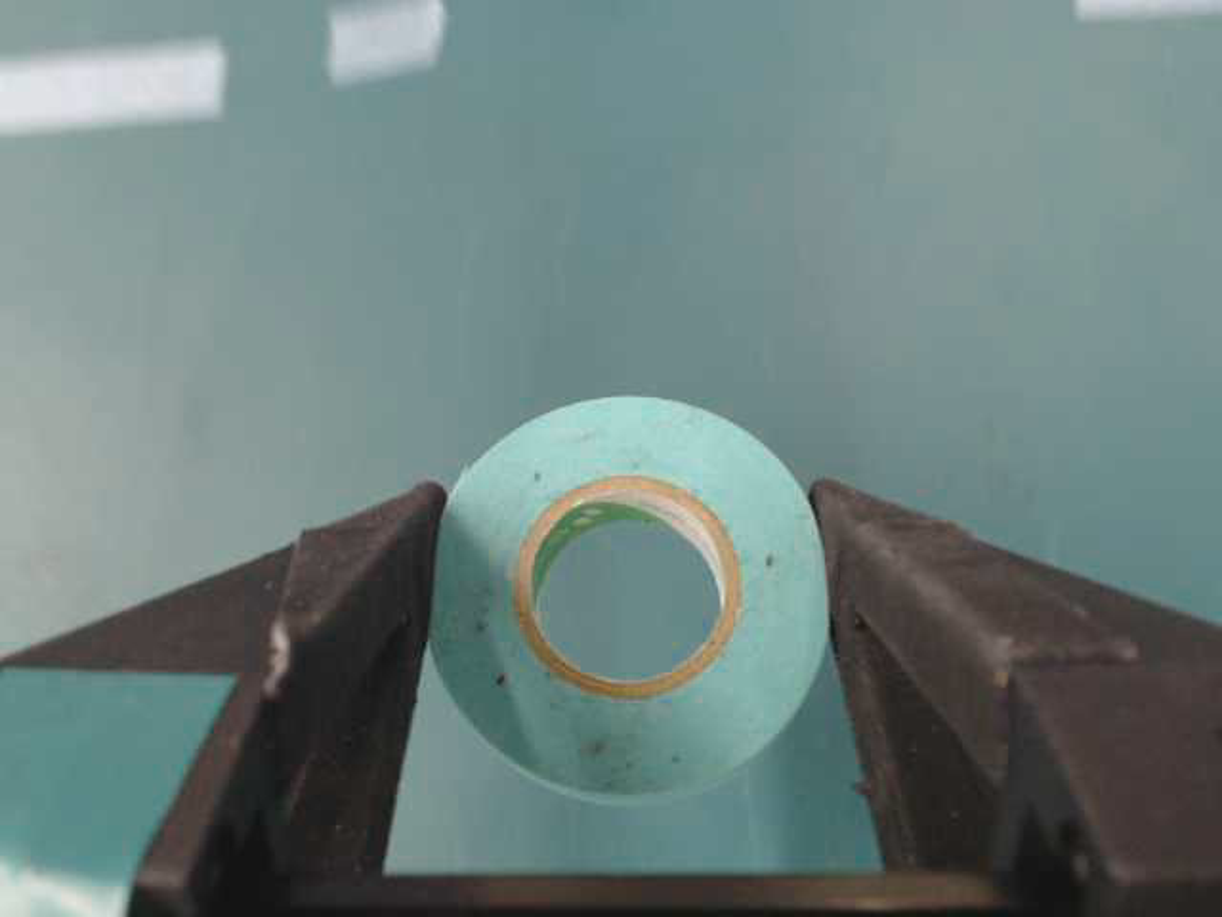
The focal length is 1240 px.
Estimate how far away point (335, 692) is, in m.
0.109
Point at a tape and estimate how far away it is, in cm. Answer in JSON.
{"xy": [587, 467], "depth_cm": 16.8}
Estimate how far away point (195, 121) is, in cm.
28.6
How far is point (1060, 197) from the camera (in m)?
0.259
